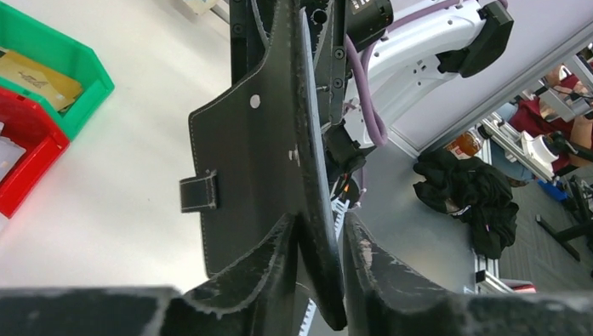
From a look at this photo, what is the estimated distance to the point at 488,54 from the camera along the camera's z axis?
1.417ft

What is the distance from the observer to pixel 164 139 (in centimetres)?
60.8

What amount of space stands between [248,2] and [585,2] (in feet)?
2.525

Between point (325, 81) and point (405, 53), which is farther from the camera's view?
point (405, 53)

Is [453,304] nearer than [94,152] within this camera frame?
Yes

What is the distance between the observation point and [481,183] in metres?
0.909

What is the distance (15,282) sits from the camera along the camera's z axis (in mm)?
418

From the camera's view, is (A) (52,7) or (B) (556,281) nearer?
(A) (52,7)

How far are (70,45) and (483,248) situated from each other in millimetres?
936

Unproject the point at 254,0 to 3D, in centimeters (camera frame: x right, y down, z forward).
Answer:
(-2.3, -9.3, 20.7)

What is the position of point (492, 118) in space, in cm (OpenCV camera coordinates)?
(77.7, -19.6, 140.3)

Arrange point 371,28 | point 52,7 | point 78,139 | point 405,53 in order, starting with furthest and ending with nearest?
point 52,7
point 78,139
point 405,53
point 371,28

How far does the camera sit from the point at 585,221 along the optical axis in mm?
3658

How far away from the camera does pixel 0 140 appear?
46.3 cm

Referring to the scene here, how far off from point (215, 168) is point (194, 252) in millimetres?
367

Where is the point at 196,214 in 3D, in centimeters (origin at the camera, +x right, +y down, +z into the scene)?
(-15.0, 7.1, 56.6)

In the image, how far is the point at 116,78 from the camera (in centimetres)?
62.1

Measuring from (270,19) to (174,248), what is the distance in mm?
402

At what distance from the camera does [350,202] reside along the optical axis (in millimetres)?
750

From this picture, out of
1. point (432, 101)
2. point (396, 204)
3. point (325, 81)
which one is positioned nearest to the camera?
point (325, 81)

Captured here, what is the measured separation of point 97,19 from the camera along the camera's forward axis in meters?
0.667

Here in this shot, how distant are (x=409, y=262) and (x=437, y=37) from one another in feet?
1.658

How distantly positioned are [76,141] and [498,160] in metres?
1.401
